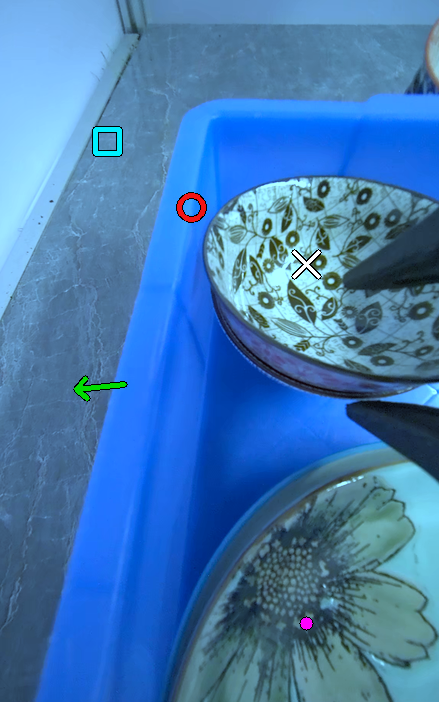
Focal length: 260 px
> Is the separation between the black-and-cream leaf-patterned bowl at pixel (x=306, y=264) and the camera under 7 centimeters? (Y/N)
N
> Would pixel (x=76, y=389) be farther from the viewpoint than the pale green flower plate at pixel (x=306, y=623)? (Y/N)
Y
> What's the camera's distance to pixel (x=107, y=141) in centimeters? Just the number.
27.2
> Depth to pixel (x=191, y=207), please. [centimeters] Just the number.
9.7
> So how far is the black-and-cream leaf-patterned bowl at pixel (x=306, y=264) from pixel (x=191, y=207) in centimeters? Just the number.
8.5
